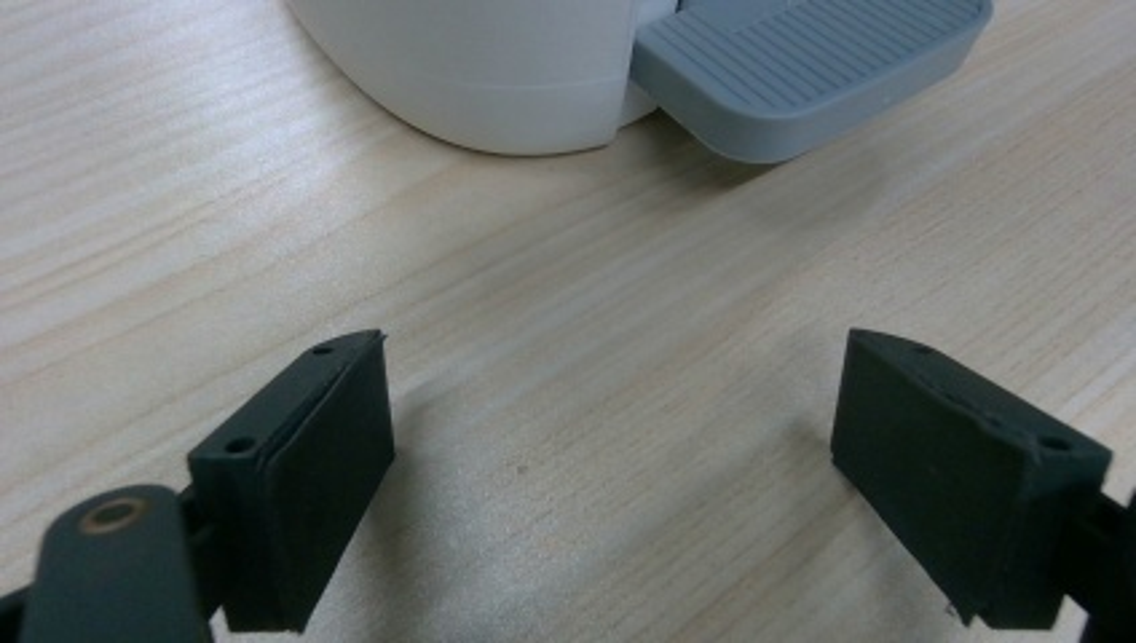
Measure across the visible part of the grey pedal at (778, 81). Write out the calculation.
True span ≈ 6.1 cm
Edge pixels: (636, 81), (936, 81)
Span in pixels = 936 - 636 = 300 px
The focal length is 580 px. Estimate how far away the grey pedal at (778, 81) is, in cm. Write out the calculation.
Distance = focal length × true span / span in pixels = 580 × 6.1 / 300 = 11.8 cm
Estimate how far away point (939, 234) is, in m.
0.13
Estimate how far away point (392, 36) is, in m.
0.12
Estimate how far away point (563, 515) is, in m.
0.10
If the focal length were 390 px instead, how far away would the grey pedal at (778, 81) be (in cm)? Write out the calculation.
Distance = focal length × true span / span in pixels = 390 × 6.1 / 300 = 7.9 cm
